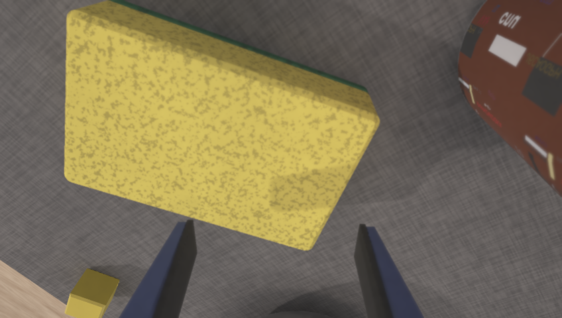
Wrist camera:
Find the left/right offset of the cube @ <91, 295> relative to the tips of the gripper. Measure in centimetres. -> 11.2 cm left
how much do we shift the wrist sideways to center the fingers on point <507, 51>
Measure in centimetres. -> 7.1 cm right
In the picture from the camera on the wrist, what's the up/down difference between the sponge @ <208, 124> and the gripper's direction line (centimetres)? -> 3.9 cm up
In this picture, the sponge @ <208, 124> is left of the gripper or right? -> left
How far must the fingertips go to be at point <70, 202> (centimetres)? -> 13.2 cm
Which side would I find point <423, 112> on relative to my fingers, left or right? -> right
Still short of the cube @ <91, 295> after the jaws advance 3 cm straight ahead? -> yes
